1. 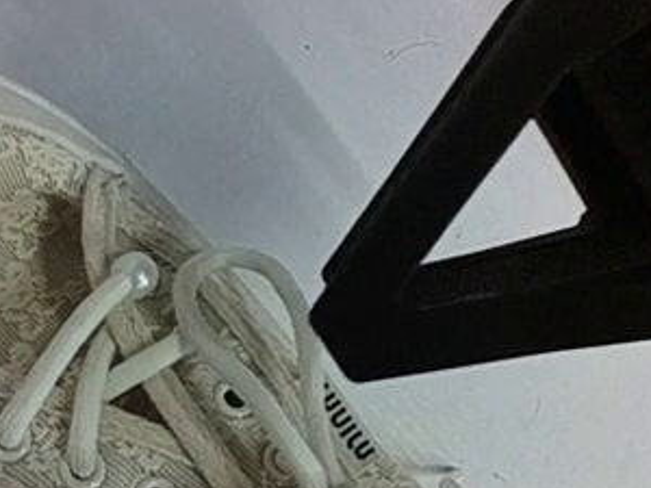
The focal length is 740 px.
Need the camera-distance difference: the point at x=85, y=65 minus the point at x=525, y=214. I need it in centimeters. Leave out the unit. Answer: -9.4
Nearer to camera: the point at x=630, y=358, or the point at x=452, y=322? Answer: point at x=452, y=322
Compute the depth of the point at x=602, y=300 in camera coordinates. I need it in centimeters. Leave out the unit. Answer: 10.9
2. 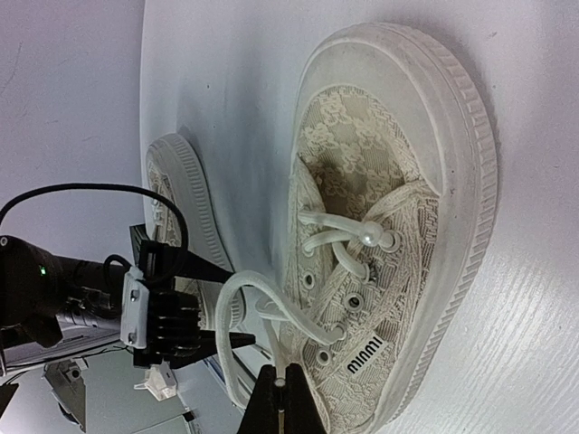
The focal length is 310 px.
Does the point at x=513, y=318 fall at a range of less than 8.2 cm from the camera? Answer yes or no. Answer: no
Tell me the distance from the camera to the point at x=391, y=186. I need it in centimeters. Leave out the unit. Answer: 12.9
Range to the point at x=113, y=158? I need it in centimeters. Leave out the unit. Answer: 58.9
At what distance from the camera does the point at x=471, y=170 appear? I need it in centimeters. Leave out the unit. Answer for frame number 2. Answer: 9.9
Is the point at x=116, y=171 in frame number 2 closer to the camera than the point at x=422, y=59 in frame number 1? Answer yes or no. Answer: no
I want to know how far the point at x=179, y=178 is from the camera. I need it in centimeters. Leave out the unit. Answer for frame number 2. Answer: 33.8
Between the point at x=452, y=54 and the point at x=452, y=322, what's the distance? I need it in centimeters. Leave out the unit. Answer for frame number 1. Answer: 22.2
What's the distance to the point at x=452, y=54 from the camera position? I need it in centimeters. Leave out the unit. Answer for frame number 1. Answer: 31.4
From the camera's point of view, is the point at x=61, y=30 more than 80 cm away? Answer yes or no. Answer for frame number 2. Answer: no
